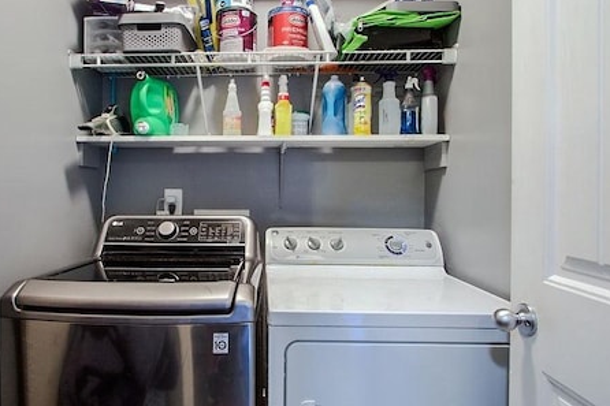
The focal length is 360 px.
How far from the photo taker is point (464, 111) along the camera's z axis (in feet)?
4.71

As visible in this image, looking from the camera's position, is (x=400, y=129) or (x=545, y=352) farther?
(x=400, y=129)

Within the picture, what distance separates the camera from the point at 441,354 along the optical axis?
997mm

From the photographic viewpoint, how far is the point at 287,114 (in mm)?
1611

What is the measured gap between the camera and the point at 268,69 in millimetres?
1668

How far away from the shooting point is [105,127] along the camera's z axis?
57.6 inches

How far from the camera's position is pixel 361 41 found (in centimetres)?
143

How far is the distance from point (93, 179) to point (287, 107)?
970mm

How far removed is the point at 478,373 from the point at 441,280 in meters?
0.49

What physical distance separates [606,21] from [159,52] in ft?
4.39

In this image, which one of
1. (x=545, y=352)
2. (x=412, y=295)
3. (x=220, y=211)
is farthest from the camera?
(x=220, y=211)

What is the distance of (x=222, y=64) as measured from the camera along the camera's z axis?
153 centimetres

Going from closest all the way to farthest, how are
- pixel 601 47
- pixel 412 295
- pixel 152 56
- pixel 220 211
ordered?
pixel 601 47
pixel 412 295
pixel 152 56
pixel 220 211

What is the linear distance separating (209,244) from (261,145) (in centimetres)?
53

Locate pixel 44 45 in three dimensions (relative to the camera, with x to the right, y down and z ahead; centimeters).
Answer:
(-95, -58, 120)

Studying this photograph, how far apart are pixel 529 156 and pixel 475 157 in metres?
0.47

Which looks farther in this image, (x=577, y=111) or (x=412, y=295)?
(x=412, y=295)

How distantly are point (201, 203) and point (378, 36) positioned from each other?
1.06 metres

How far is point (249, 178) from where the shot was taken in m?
1.77

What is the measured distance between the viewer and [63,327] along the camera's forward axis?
0.88 meters

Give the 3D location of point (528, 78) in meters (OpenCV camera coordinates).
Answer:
(0.50, -0.29, 0.91)

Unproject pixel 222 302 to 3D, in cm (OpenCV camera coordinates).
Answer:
(-22, 26, 92)

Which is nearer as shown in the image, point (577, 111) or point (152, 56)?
point (577, 111)
